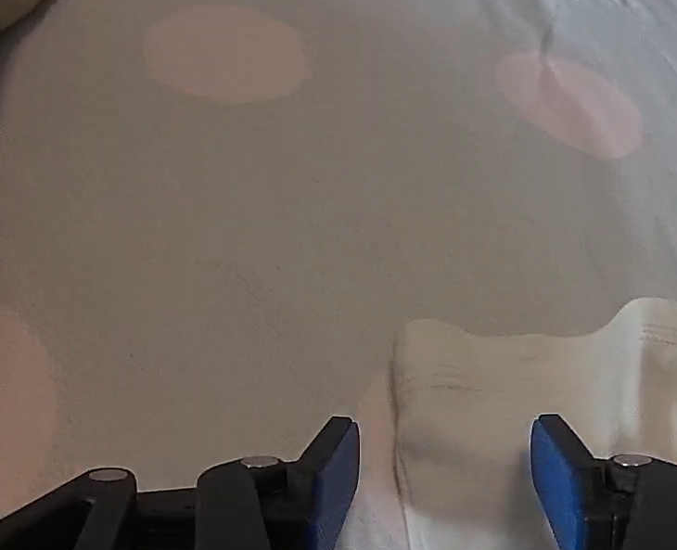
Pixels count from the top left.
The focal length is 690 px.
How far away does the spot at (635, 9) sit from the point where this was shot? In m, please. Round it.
0.37
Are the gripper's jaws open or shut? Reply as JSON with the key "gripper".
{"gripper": "open"}
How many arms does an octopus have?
An octopus has eight arms.
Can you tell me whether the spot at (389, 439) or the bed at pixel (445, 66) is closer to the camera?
spot at (389, 439)
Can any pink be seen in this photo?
Yes, there are pale pink patches in the photo.
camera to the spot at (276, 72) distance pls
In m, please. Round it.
0.27
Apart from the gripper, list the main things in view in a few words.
Spotted grey fabric, cream cloth item
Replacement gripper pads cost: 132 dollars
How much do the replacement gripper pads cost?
The replacement gripper pads cost 132 dollars.
